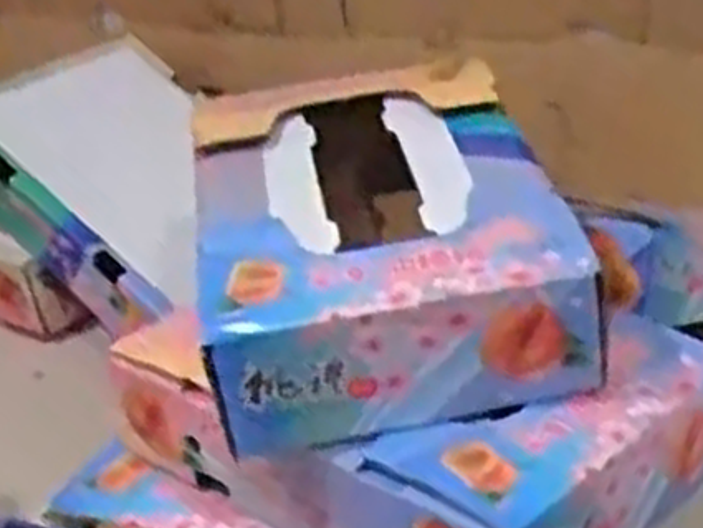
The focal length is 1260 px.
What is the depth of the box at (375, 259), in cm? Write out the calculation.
Edge pixels: (195, 311), (591, 246)
Real size ≈ 30.1 cm
Size in pixels = √((591 - 195)² + (311 - 246)²) = 401 px
Distance = focal length · real size / size in pixels = 1260 · 30.1 / 401 = 94.6 cm
